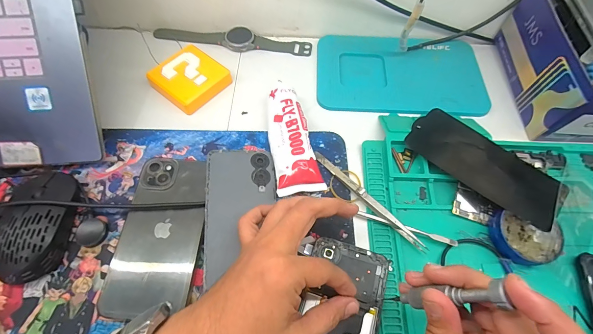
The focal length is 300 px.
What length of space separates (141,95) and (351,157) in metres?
0.289

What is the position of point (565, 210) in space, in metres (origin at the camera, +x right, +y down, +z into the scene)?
(0.297, 0.048, 0.334)

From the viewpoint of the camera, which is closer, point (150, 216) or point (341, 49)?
point (150, 216)

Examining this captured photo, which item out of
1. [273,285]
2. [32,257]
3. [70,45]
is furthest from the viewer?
[70,45]

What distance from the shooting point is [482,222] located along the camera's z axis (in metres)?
0.323

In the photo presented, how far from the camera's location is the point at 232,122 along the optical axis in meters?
0.387

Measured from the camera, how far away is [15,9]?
0.985ft

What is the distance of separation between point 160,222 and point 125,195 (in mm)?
61

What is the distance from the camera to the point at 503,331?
0.604 feet

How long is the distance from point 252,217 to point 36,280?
21.1 centimetres

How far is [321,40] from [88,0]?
0.328 metres

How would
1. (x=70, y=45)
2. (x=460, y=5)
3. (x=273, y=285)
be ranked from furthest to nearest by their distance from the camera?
1. (x=460, y=5)
2. (x=70, y=45)
3. (x=273, y=285)

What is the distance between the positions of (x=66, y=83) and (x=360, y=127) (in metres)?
0.334

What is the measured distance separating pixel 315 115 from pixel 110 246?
0.271 meters

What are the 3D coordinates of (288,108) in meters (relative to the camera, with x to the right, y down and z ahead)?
(-0.009, -0.068, 0.352)

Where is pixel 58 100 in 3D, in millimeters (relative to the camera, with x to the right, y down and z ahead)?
(-253, -71, 323)

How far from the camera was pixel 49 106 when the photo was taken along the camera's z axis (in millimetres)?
320

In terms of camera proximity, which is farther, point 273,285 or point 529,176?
point 529,176

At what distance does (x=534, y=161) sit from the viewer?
1.174 ft

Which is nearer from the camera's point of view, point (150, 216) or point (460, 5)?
point (150, 216)

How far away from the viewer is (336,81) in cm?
41.9

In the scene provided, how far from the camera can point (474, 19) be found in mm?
441

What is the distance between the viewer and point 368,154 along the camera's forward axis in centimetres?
35.7
